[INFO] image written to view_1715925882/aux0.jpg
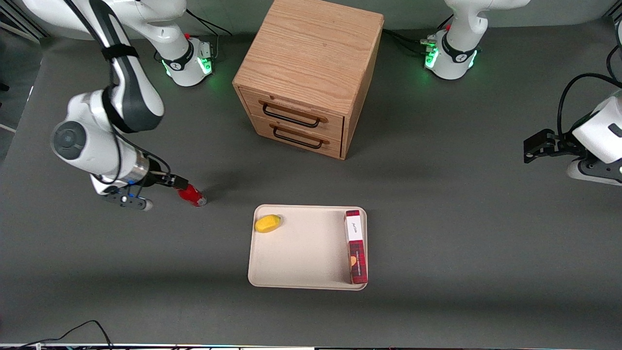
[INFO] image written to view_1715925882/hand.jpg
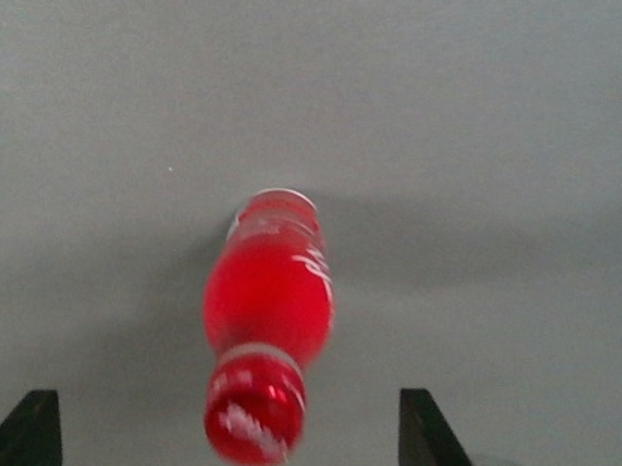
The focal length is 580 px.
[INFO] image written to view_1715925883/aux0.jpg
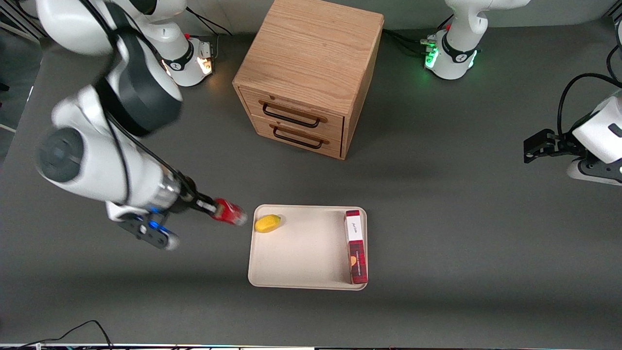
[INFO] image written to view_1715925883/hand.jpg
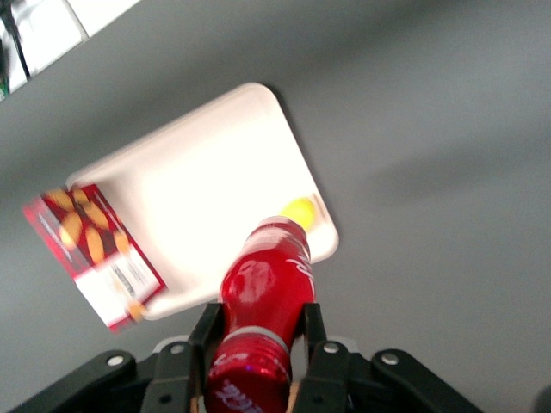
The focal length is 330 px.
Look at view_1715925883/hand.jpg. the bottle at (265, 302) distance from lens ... 13 cm
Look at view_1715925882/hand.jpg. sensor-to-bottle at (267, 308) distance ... 19 cm
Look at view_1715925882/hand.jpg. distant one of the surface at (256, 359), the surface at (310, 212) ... the surface at (310, 212)
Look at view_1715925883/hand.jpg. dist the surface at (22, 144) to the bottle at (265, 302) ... 55 cm
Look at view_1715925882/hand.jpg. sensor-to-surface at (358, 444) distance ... 36 cm
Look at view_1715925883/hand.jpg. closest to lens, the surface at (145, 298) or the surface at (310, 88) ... the surface at (310, 88)
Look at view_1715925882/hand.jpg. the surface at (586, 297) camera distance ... 35 cm
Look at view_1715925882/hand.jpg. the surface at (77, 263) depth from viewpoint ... 32 cm
